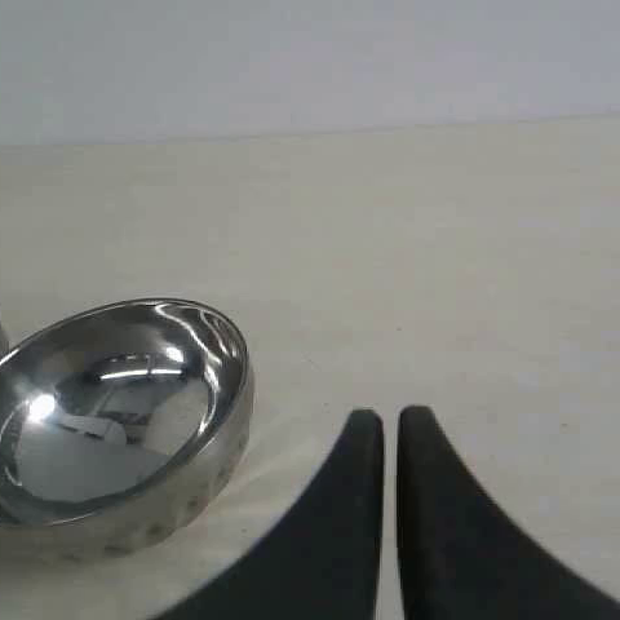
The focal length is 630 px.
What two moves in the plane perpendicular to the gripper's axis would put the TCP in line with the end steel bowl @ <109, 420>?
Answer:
It's 0.151 m to the left and 0.119 m down.
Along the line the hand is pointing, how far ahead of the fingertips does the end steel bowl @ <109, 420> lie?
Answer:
Approx. 0.202 m.
